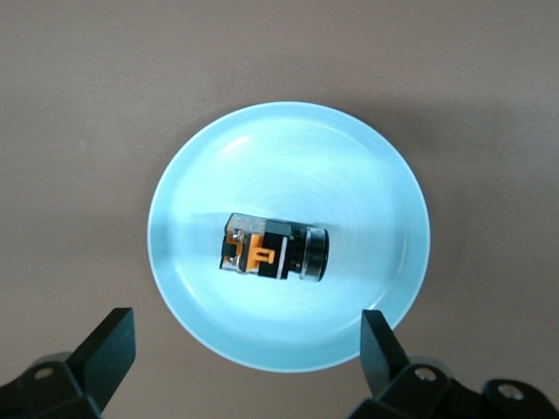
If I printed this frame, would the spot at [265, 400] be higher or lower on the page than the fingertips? The spot at [265, 400] is lower in the frame.
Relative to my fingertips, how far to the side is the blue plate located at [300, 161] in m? Just about 0.03 metres right.
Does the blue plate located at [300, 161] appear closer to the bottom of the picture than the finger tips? No.
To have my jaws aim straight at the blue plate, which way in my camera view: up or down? The answer is up.
